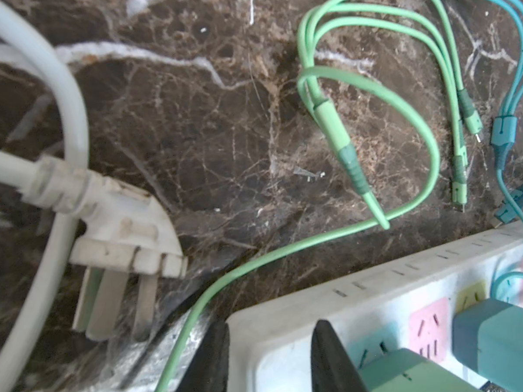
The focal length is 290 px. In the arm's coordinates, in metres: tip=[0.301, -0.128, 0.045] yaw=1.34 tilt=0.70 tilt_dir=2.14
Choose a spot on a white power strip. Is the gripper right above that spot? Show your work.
White power strip: at (390, 306)
Spot straight below the gripper: (227, 296)
Error right in the picture ≈ 0.068 m
Error up in the picture ≈ -0.008 m
Picture right, in the arm's axes = (cos(yaw), sin(yaw)) = (cos(1.34), sin(1.34)) = (0.229, 0.973)
Picture up, in the arm's axes = (-sin(yaw), cos(yaw)) = (-0.973, 0.229)
Move = error right * picture right + error up * picture up = 0.068 * (0.229, 0.973) + (-0.008) * (-0.973, 0.229) = (0.023, 0.064) m
New position = tip + move = (0.301, -0.128) + (0.023, 0.064) = (0.324, -0.064) m
Distance to move = sqrt(0.023^2 + 0.064^2) = 0.068 m
Lined up (within 0.02 m)? 0.068 >= 0.02, so no
